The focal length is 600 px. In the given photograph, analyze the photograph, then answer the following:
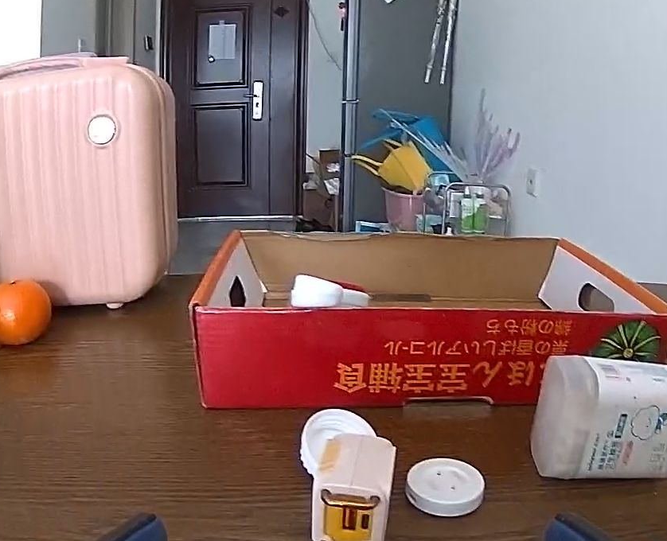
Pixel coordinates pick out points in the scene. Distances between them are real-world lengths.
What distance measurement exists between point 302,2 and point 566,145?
3.377 meters

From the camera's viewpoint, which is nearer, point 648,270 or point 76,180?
point 76,180

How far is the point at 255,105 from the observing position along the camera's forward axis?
15.134 feet

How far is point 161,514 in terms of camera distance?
269mm

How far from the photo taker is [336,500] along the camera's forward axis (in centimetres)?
23.3

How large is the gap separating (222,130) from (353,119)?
194.0 centimetres

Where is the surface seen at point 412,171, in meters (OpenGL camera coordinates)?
(0.350, 0.451, -2.647)

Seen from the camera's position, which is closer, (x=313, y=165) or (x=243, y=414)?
(x=243, y=414)

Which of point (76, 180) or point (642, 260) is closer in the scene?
point (76, 180)

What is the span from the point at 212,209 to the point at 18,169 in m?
4.407

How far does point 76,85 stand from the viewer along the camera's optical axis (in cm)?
48.3

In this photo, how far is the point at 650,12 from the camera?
1144 mm

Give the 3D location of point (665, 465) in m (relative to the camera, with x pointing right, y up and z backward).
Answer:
(0.187, -0.103, -0.283)

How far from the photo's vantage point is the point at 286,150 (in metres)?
4.724

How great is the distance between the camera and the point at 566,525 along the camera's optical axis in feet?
0.378

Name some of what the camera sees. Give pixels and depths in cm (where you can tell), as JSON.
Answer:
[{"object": "red-and-white lint brush", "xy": [325, 293]}, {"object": "red cardboard box", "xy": [433, 360], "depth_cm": 36.6}, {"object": "pink suitcase", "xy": [35, 185], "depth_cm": 50.3}, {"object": "white wipes container", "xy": [612, 420], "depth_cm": 27.7}, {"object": "beige charger cube", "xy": [353, 500], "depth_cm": 23.3}]

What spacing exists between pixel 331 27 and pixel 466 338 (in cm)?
454.5

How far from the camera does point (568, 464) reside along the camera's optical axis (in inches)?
11.28
